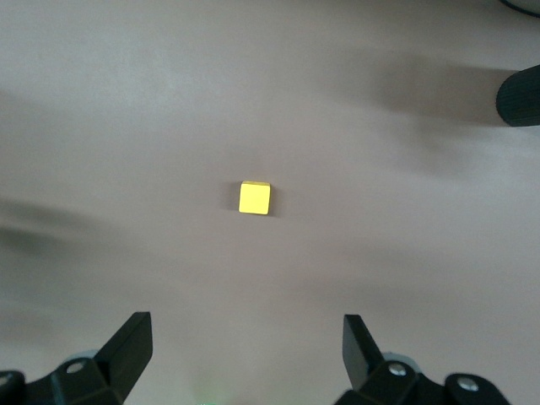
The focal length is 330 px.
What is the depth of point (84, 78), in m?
0.572
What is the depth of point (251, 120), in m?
0.582
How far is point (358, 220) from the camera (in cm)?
61.2
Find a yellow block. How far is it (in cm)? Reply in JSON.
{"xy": [254, 191], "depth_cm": 55.4}
